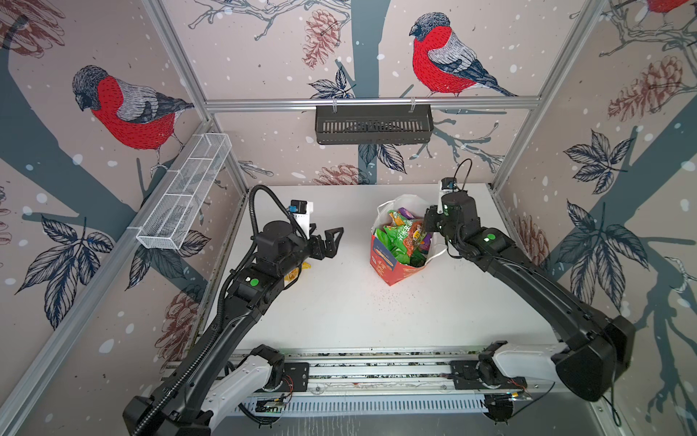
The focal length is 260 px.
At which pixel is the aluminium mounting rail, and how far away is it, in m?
(412, 373), 0.758 m
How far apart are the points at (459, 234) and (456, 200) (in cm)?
7.3
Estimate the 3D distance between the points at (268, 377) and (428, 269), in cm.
60.6
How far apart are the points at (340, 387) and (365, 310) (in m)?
0.225
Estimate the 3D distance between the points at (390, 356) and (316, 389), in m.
0.236
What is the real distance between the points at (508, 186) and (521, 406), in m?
0.846
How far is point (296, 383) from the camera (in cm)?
73.0
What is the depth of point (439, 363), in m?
0.774
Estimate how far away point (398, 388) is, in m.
0.733
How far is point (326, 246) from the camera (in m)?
0.633
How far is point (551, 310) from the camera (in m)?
0.441
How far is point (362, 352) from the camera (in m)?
0.808
